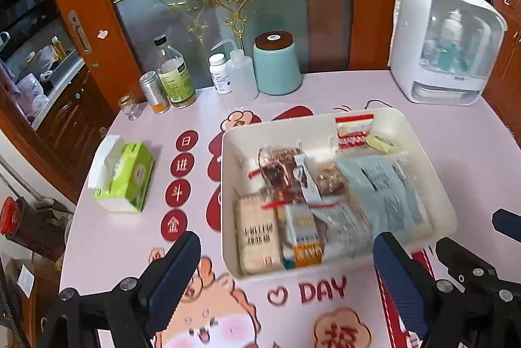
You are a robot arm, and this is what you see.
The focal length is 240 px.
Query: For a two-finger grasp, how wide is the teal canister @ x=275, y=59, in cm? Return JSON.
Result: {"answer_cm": 10.1}
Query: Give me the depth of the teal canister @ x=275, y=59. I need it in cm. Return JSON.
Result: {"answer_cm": 49.6}
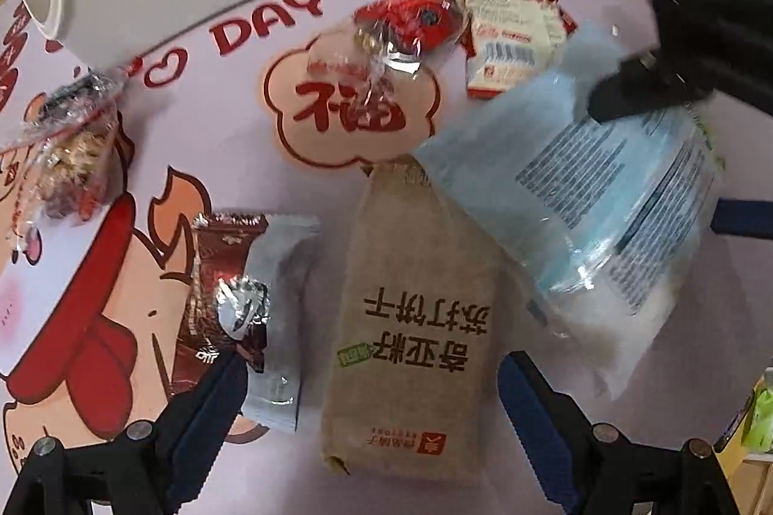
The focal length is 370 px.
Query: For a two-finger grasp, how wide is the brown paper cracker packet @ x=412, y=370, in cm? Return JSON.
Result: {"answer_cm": 5.5}
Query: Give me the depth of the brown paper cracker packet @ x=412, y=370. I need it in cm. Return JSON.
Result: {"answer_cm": 12.2}
